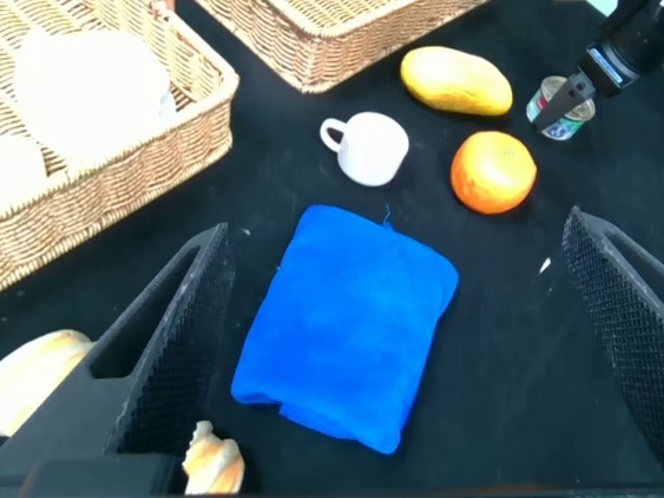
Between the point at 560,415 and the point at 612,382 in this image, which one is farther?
the point at 612,382

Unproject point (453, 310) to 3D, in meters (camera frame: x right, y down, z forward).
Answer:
(0.096, 0.049, 0.349)

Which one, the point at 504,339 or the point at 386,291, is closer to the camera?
the point at 386,291

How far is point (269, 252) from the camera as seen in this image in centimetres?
33.9

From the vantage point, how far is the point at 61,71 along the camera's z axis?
1.068 feet

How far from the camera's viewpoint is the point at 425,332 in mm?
302

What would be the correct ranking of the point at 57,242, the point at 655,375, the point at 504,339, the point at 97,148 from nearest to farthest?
the point at 655,375
the point at 57,242
the point at 97,148
the point at 504,339

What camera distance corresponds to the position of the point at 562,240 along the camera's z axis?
0.414m

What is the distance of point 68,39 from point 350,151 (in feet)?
0.736

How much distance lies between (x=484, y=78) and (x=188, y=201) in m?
0.311

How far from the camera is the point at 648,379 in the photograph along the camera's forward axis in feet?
0.298

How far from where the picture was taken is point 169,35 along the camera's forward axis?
0.352 meters

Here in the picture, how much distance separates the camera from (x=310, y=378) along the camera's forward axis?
259 mm

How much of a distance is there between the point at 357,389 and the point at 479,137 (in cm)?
25.0

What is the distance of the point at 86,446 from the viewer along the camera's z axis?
6.5 cm

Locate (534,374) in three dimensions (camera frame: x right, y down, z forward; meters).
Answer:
(0.157, 0.097, 0.335)

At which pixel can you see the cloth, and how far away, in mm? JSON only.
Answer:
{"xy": [349, 329], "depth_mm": 288}

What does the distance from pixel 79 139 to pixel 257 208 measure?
0.131m
